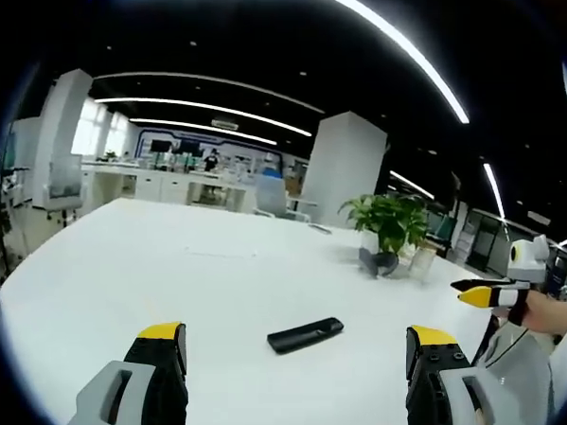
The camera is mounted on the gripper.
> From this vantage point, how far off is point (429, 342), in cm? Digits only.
6.5
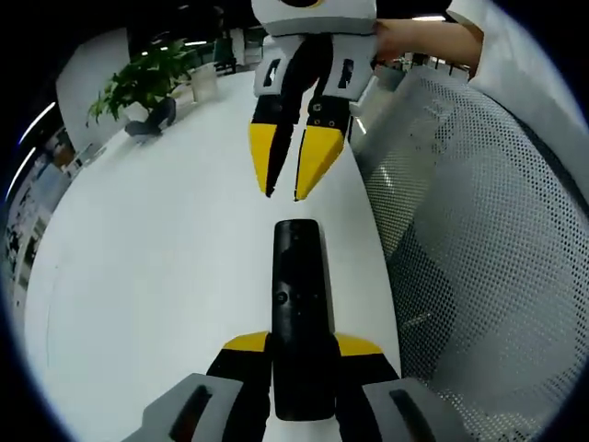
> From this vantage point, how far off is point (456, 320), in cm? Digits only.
10.8
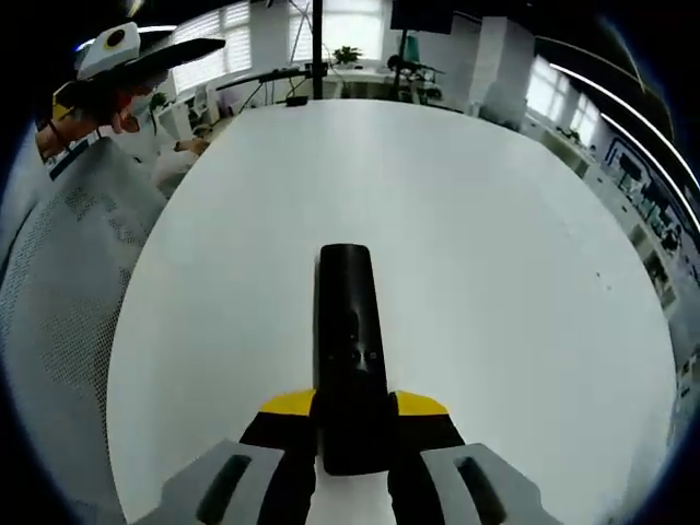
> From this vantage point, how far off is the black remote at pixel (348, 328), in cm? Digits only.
12.7
